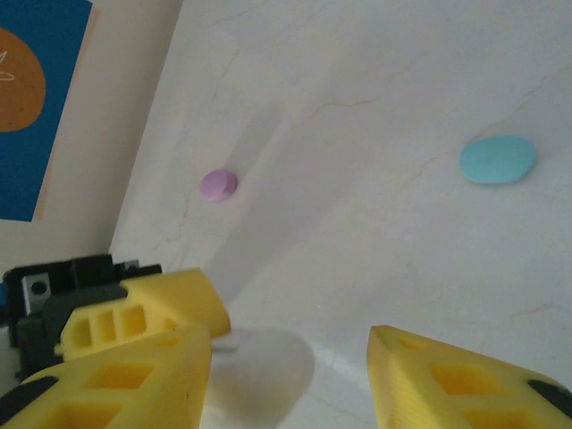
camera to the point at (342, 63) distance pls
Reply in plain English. 449 millimetres from the camera.
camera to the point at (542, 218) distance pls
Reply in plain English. 305 millimetres from the camera.
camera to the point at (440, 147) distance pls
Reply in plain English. 364 millimetres from the camera.
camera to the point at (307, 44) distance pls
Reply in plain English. 488 millimetres from the camera.
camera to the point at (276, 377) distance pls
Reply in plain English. 101 millimetres from the camera.
